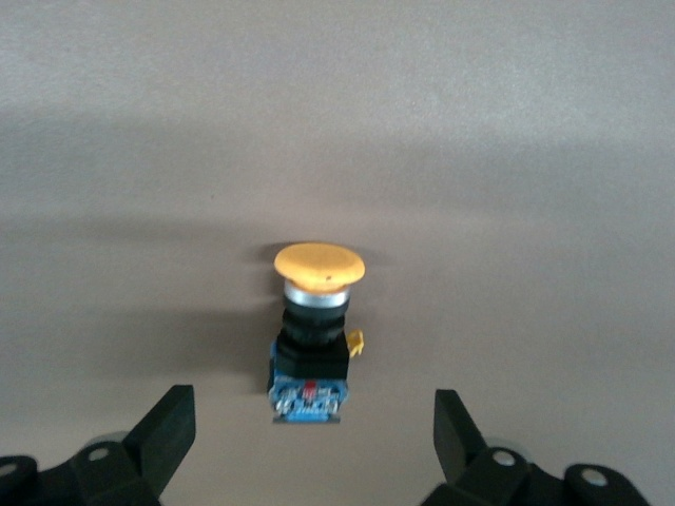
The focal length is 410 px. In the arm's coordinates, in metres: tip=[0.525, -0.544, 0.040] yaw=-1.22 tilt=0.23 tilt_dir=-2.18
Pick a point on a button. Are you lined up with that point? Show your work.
Button: pixel (314, 330)
Going straight down, the gripper lands at: (312, 387)
Offset right in the image: about 0.002 m
Offset up in the image: about 0.028 m
Image right, in the arm's axes = (cos(yaw), sin(yaw)) = (cos(-1.22), sin(-1.22)) = (0.344, -0.939)
Image up, in the arm's axes = (-sin(yaw), cos(yaw)) = (0.939, 0.344)
Move = offset right * image right + offset up * image up = 0.002 * (0.344, -0.939) + 0.028 * (0.939, 0.344) = (0.027, 0.008) m
New position = tip + move = (0.525, -0.544) + (0.027, 0.008) = (0.552, -0.536) m
Distance to move = sqrt(0.027^2 + 0.008^2) = 0.028 m
Lined up (within 0.02 m)? 0.028 >= 0.02, so no
